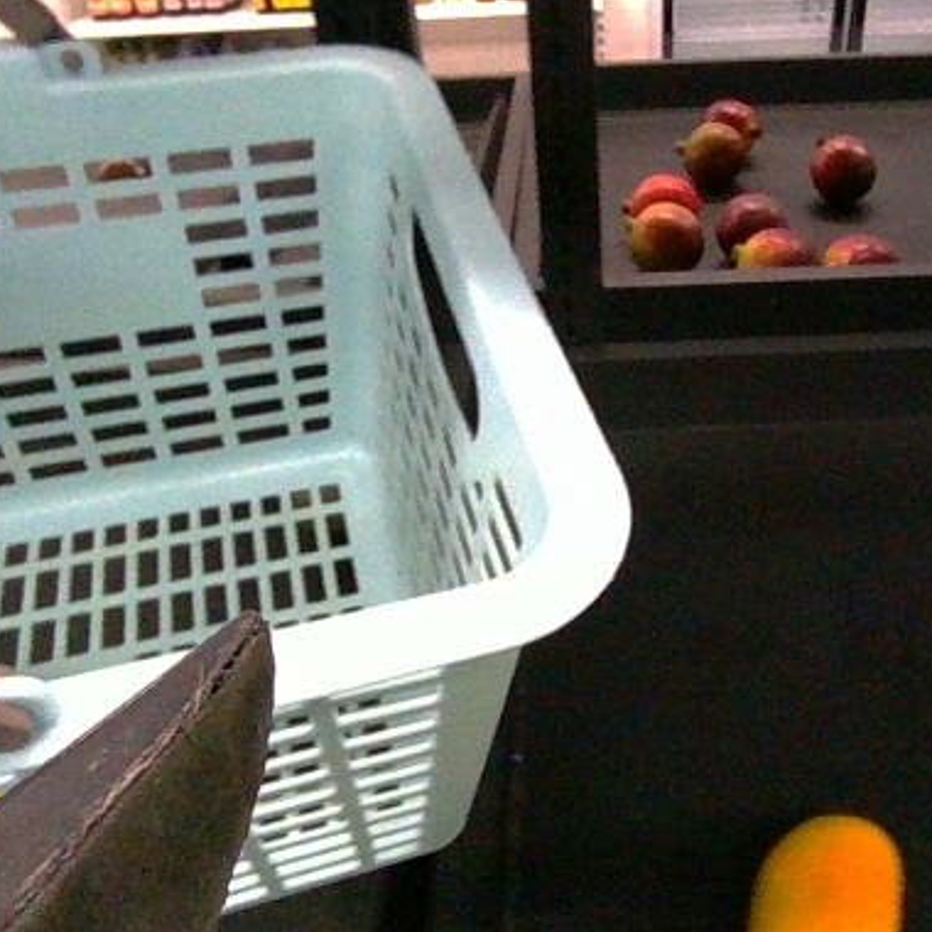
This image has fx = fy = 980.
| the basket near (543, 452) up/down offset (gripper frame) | 4.8 centimeters down |
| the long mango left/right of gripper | Right |
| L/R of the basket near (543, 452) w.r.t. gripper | Left |
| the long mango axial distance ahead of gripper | 16.3 centimeters |
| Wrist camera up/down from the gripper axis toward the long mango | Down |
